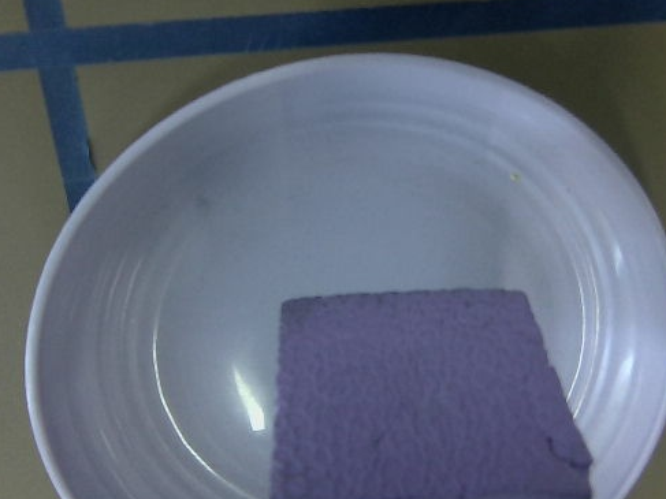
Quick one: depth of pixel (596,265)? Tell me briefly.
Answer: About 204mm.
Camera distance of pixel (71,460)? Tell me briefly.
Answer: Approximately 199mm.
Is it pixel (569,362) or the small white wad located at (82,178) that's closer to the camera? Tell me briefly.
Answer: I don't see the small white wad anywhere in the frame.
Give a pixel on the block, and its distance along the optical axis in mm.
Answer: (419,428), 117mm
